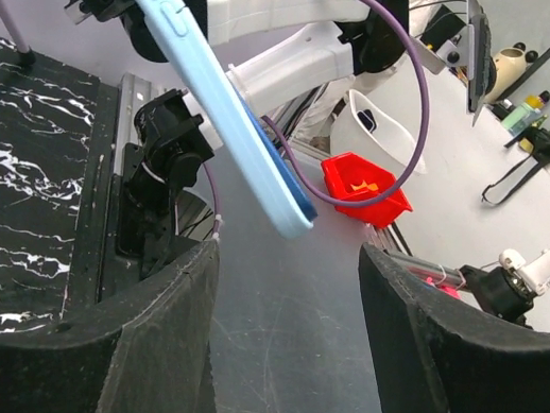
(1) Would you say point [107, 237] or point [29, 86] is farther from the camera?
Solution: Point [29, 86].
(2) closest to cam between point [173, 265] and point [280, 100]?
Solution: Point [173, 265].
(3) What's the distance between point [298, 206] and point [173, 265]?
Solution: Around 5 centimeters.
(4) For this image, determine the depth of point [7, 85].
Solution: Around 55 centimeters.
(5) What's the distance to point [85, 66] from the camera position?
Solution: Around 68 centimeters.
